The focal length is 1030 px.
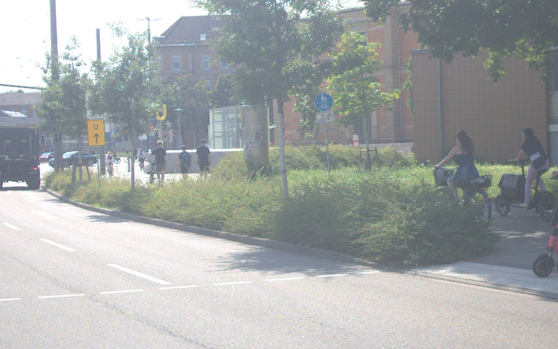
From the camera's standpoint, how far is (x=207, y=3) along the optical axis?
17.6 m

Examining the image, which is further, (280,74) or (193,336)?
(280,74)

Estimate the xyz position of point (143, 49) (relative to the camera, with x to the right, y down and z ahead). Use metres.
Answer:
(-3.95, -3.61, 29.97)

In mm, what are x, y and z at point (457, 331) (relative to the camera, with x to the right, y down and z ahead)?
(1550, 1349, 8963)

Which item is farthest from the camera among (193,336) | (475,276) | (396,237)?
(396,237)

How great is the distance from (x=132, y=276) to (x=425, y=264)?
385 cm

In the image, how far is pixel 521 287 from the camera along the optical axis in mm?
11726

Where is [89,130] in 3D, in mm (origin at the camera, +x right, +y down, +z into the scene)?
(-7526, -1717, 40903)

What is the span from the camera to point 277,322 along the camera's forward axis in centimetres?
959

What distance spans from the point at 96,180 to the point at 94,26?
5757 mm

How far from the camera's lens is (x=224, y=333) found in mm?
9162

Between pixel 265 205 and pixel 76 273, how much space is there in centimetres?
624

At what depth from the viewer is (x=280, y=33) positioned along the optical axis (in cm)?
1876

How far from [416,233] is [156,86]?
16150 mm

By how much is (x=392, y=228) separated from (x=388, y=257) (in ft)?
1.33

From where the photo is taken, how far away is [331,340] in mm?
8766

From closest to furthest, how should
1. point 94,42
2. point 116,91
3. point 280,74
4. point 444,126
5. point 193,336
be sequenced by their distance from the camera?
point 193,336 → point 280,74 → point 116,91 → point 94,42 → point 444,126

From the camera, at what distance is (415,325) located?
9449 millimetres

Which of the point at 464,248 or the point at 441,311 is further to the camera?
the point at 464,248

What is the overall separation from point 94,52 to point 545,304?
1059 inches

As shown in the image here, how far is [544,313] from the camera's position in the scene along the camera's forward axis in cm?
997

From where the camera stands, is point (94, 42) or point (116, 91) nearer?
point (116, 91)

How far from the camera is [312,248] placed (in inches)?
626
